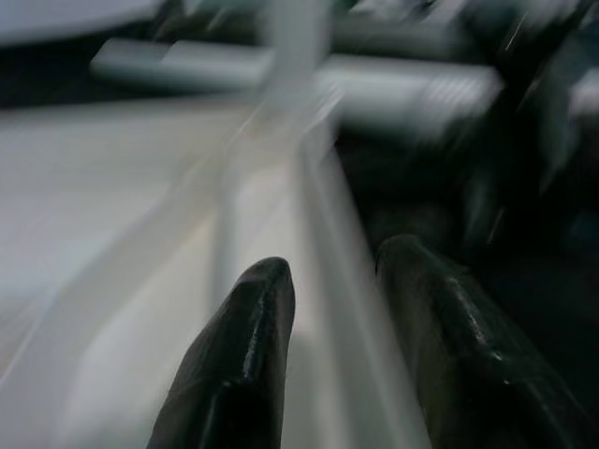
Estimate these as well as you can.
### Depth estimate for the point at (416, 334), please.
A. 74 mm
B. 158 mm
C. 338 mm
A.

### I'd like to know which is nearer the camera: the point at (140, 296) or the point at (179, 376).
A. the point at (140, 296)
B. the point at (179, 376)
B.

### What is the distance between the camera and the point at (472, 322)?
A. 24 mm
B. 63 mm
C. 15 mm
D. 39 mm
B.

